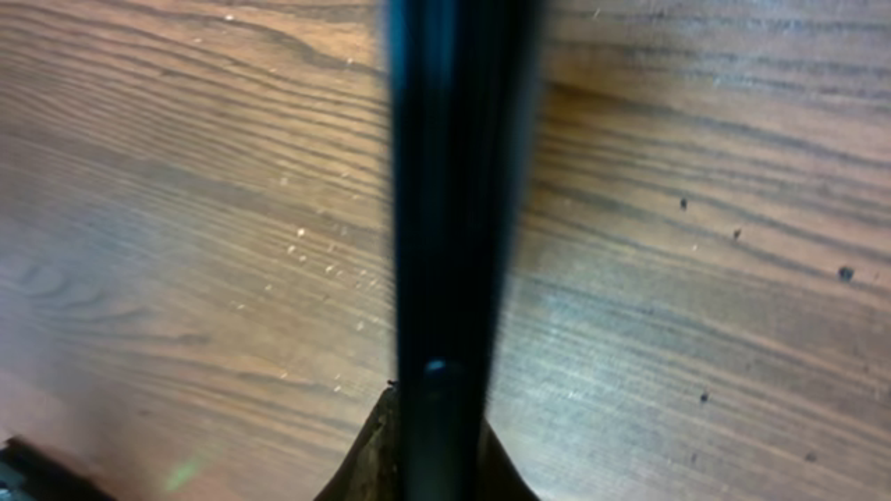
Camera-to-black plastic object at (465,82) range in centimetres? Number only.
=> 14.9
